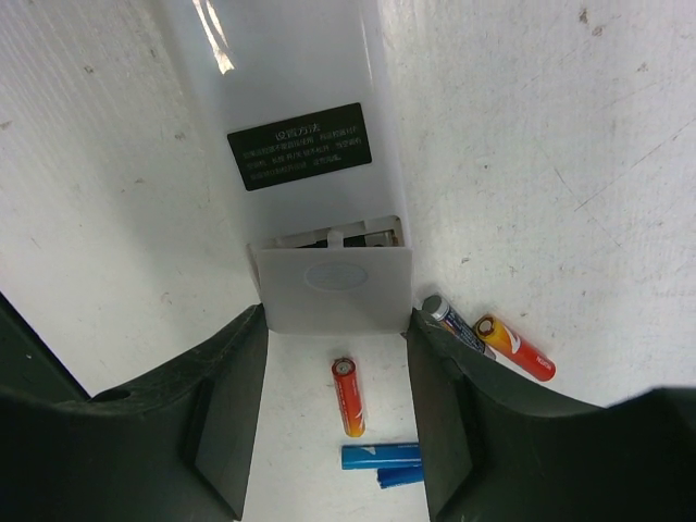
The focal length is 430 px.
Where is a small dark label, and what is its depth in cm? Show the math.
Position in the image: (308, 146)
Edges: (236, 162), (366, 132)
Span in pixels = √((366 - 236)² + (162 - 132)²) = 133 px
Physical span ≈ 3.6 cm
Distance = focal length · physical span / span in pixels = 430 · 3.6 / 133 = 11.6 cm
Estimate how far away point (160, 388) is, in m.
0.075
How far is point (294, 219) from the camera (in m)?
0.128
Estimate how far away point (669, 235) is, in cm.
15.9
